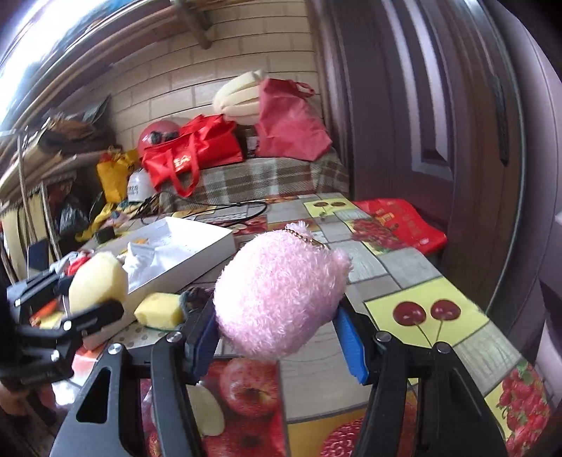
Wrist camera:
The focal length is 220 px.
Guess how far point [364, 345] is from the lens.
7.1 cm
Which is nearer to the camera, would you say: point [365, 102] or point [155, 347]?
Point [155, 347]
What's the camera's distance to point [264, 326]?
8.3 cm
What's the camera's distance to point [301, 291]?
9.0 cm
